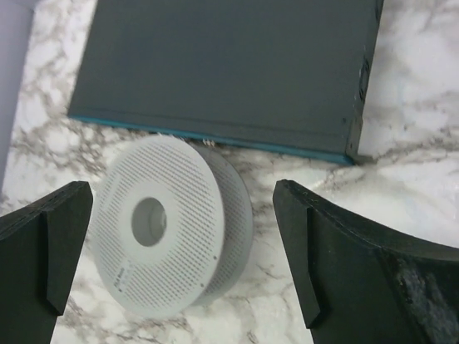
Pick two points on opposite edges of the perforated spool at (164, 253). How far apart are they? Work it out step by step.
Actual span ≈ 18.4 cm
Endpoints: (150, 316), (190, 146)
Span in the image = √((190 − 150)² + (316 − 146)²) = 175 px
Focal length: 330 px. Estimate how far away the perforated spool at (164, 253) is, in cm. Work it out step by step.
Distance = focal length × actual span ÷ span in the image = 330 × 18.4 ÷ 175 = 34.7 cm
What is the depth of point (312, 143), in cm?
30.0
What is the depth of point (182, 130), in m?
0.39
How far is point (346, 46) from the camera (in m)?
0.30
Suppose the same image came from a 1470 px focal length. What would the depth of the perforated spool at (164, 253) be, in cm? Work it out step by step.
Distance = focal length × actual span ÷ span in the image = 1470 × 18.4 ÷ 175 = 154.6 cm
